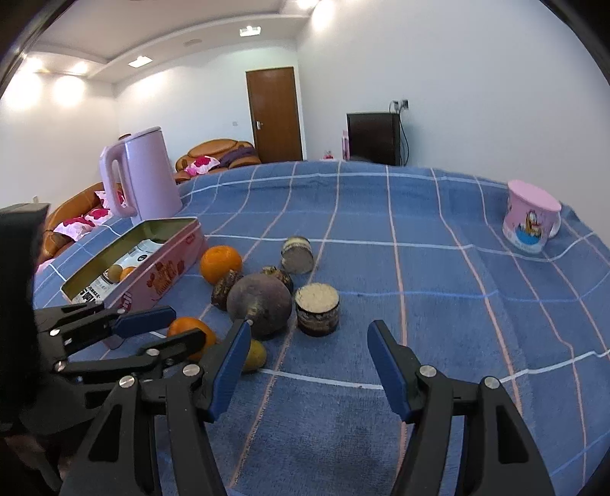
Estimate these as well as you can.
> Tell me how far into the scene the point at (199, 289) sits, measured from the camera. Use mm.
Around 234 millimeters.
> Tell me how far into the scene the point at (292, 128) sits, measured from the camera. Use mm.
Around 3829 millimeters.
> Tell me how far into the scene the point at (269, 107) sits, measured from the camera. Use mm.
Around 3505 millimeters.
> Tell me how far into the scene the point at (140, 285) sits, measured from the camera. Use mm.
Around 198 millimeters.
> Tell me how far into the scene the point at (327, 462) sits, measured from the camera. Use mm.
Around 94 millimeters.
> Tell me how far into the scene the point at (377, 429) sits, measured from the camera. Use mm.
Around 107 millimeters.
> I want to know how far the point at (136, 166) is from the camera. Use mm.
Around 355 millimeters.
